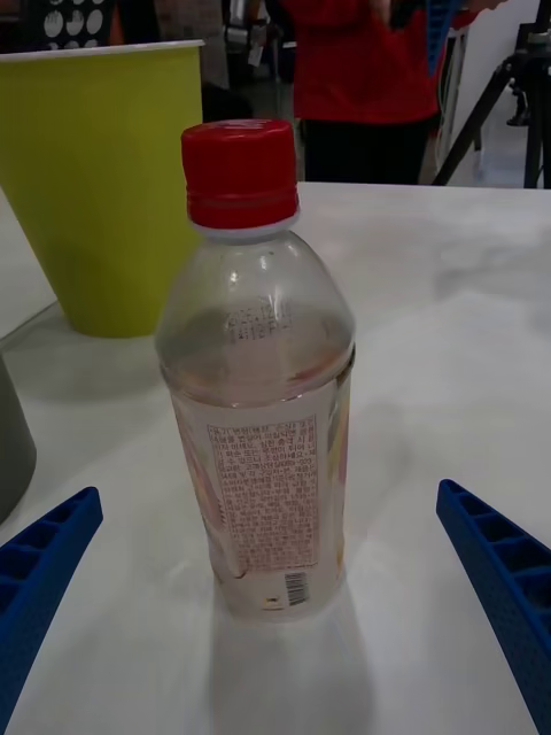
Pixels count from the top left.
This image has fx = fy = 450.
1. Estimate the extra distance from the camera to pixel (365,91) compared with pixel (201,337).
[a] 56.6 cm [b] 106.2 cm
b
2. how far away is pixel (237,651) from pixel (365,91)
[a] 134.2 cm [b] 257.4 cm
a
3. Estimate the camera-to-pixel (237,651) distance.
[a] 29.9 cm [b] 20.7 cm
b
